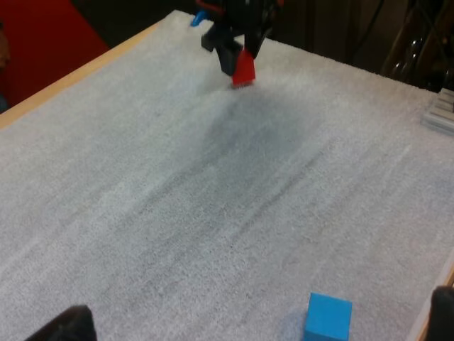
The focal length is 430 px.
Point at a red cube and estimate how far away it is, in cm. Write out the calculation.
Position in the image: (242, 69)
Edge pixels: (243, 48), (243, 85)
Size in the image = 85 - 48 = 37 px
Actual size ~ 5.6 cm
Distance = focal length * actual size / size in the image = 430 * 5.6 / 37 = 65.1 cm
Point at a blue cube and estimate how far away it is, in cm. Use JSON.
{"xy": [328, 317], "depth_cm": 38.3}
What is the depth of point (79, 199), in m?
0.533
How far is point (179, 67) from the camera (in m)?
0.703
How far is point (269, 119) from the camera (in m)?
0.595
